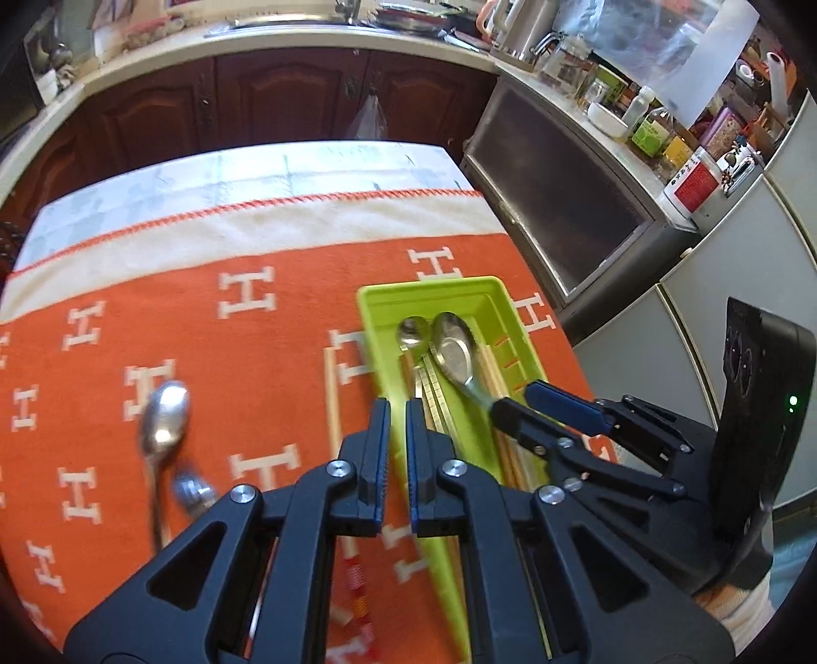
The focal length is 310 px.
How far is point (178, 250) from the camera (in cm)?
23.5
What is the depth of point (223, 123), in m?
0.562
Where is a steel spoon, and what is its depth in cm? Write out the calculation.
Location: (452, 337)
Endpoints: (443, 312), (469, 398)
Apparent size = √((469 - 443)² + (398 - 312)²) = 90 px
Real size ≈ 7.1 cm
Depth = focal length · real size / apparent size = 310 · 7.1 / 90 = 24.5 cm
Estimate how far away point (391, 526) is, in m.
0.177
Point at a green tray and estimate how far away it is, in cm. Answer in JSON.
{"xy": [480, 301], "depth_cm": 26.2}
